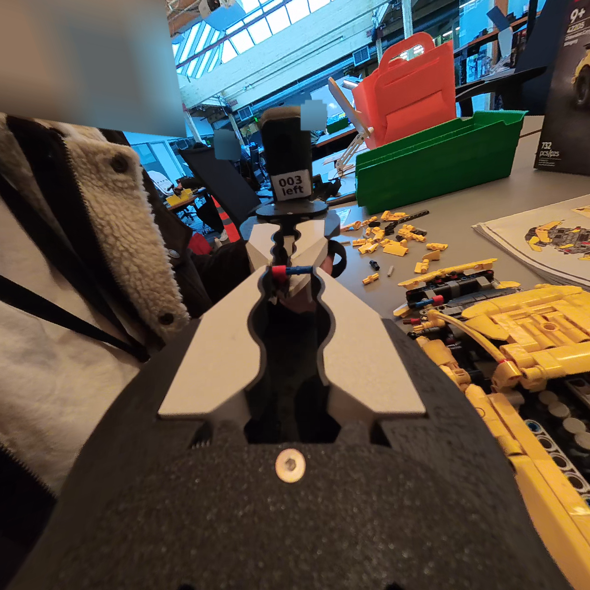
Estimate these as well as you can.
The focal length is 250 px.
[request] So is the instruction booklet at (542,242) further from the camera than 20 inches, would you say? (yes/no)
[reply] No
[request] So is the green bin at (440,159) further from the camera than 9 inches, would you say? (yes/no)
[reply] Yes
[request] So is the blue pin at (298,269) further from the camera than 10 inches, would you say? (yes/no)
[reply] No
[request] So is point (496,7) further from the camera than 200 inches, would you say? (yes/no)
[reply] No
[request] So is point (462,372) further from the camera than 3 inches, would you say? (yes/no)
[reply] Yes
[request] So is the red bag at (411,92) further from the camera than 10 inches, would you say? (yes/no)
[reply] Yes
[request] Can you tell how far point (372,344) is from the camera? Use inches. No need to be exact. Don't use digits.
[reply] Three inches
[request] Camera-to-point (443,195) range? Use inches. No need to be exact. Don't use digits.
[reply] Twenty inches
